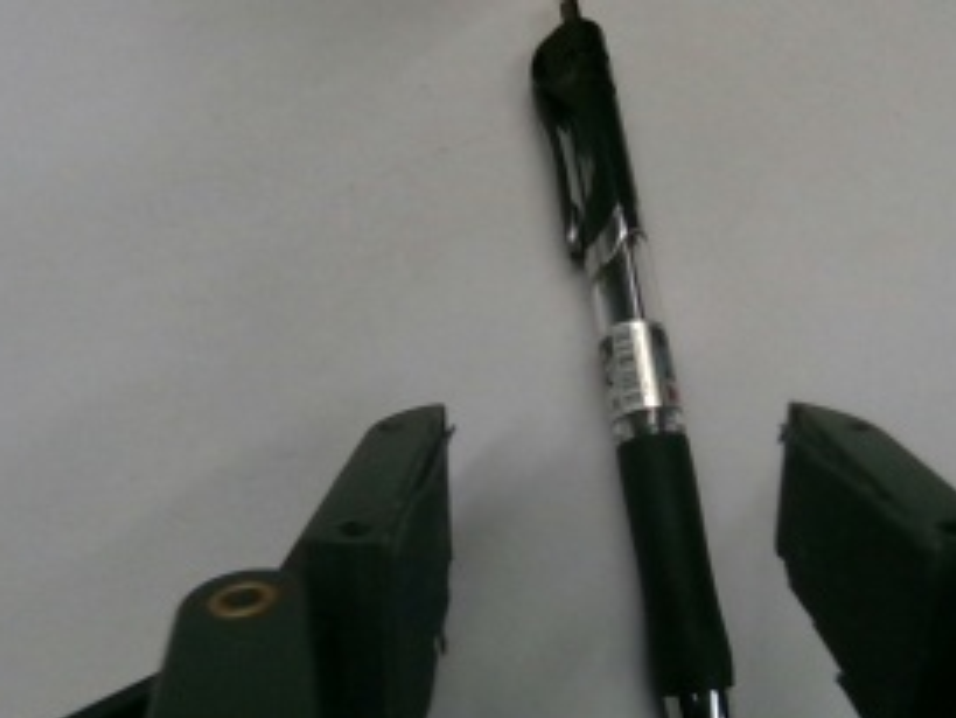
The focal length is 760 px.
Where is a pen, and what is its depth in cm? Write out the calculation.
Pixel: (688, 646)
Edges: (610, 413), (679, 399)
Size in the image = √((679 - 610)² + (413 - 399)²) = 70 px
True size ≈ 1.1 cm
Distance from the camera = focal length × true size / size in the image = 760 × 1.1 / 70 = 11.9 cm
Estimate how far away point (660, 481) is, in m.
0.117
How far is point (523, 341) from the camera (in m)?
0.134
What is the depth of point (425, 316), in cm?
13.3
